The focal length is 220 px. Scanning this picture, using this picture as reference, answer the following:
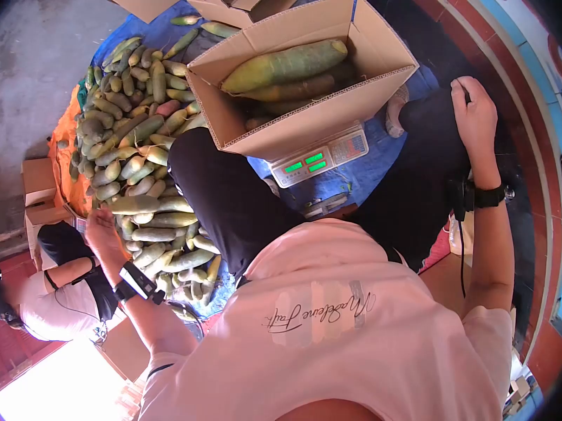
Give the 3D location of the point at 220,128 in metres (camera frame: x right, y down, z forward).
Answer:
(-0.102, -0.141, 0.340)

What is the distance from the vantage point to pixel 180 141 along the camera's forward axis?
395 millimetres

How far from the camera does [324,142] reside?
624 mm

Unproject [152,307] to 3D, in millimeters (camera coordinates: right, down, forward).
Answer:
(-224, 173, 304)

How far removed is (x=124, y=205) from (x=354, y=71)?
0.664 m

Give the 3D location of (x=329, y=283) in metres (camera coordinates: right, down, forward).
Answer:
(0.055, 0.082, 0.231)

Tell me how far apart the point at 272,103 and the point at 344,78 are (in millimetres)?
193

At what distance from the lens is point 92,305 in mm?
654

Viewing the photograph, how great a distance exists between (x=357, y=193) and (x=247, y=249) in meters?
0.466

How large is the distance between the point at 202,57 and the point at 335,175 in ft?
1.802

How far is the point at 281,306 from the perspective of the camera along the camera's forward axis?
0.227 meters

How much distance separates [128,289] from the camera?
11.62 inches

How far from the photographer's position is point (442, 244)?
718 millimetres

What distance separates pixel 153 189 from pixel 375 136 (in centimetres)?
83.1

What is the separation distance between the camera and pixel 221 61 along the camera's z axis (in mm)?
338

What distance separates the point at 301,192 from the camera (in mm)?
750

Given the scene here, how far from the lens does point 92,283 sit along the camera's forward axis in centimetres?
66.8

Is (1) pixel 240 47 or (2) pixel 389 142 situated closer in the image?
(1) pixel 240 47

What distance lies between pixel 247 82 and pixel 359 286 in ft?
1.290
